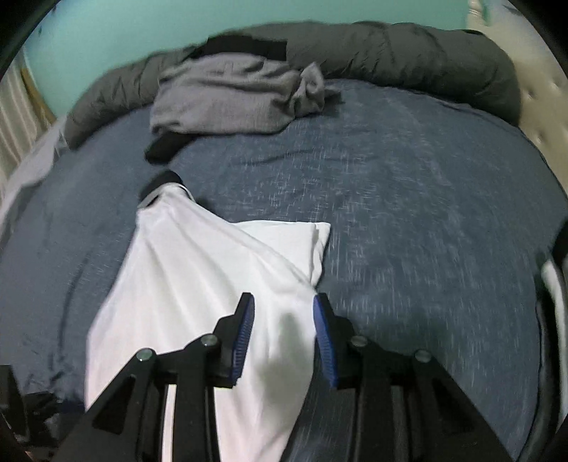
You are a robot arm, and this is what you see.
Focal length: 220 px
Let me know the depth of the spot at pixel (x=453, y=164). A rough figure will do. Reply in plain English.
It's roughly 247 millimetres from the lens.
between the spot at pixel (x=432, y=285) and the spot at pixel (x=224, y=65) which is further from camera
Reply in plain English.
The spot at pixel (x=224, y=65) is more distant.
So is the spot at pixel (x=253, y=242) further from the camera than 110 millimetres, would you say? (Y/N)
Y
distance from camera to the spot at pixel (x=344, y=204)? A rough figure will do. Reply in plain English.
The spot at pixel (x=344, y=204) sits about 231 millimetres away.
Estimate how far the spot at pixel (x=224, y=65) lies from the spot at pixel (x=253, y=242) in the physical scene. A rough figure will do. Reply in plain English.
It comes to 443 millimetres.
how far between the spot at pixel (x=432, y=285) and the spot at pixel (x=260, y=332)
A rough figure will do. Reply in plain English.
approx 159 millimetres
